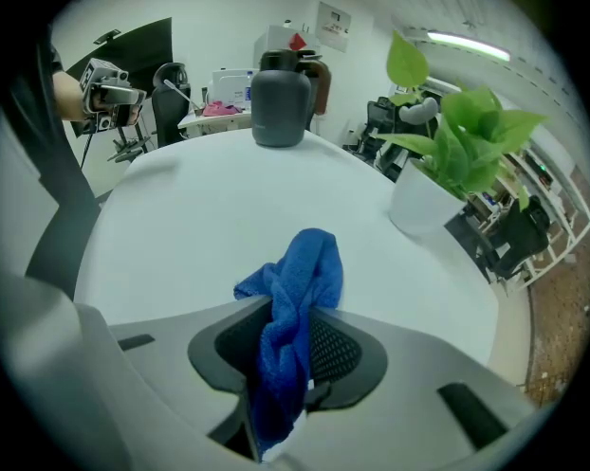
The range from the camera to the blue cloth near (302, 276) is 11 cm.
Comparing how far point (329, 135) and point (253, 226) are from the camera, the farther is point (329, 135).
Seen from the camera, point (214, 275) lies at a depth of 12 cm.
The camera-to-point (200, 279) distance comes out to 12 cm.
